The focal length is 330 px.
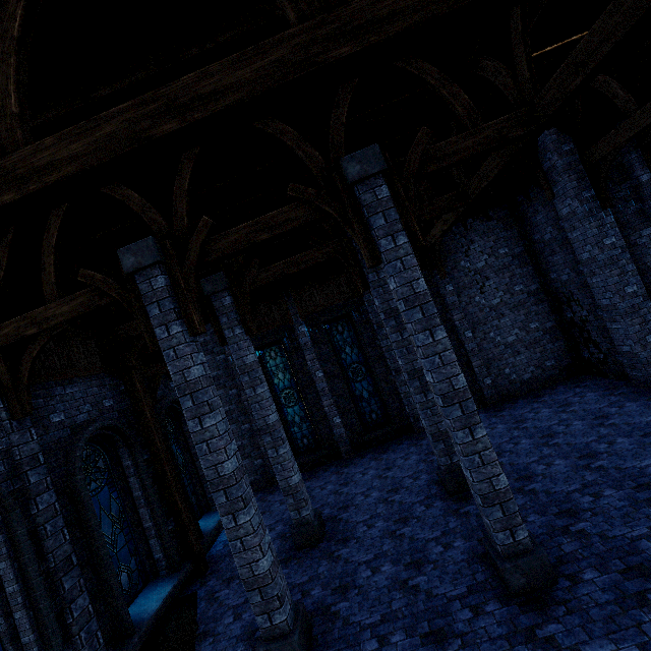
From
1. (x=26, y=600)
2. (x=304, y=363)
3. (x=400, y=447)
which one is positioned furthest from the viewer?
(x=304, y=363)

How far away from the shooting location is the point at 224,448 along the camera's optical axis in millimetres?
5316

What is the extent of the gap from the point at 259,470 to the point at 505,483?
34.1 feet

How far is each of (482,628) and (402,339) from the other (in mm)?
5321

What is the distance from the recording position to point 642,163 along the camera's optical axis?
30.6ft

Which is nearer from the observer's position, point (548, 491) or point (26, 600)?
point (26, 600)

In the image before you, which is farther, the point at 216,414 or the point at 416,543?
the point at 416,543

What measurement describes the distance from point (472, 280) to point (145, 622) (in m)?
13.7

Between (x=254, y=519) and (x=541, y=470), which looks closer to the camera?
(x=254, y=519)

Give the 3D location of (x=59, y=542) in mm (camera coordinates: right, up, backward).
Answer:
(-4782, -3904, -5852)

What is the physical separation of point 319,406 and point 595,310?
10.1 metres

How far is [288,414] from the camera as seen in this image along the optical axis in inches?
535

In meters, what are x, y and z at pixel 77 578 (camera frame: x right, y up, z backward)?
(-4.51, -4.60, -5.93)

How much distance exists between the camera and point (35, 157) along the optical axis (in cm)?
273

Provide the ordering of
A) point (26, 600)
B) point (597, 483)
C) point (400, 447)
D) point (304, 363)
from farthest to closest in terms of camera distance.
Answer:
point (304, 363) → point (400, 447) → point (597, 483) → point (26, 600)

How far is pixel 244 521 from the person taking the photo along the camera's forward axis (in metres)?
5.22

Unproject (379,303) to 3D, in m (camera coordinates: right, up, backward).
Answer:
(1.38, 0.56, -8.27)

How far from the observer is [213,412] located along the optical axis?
211 inches

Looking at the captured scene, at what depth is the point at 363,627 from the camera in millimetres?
5352

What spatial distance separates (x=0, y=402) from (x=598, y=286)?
14715mm

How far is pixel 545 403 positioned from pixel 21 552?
13.7m

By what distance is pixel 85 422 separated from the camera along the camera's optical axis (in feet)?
24.2

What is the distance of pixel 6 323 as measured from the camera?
591 centimetres
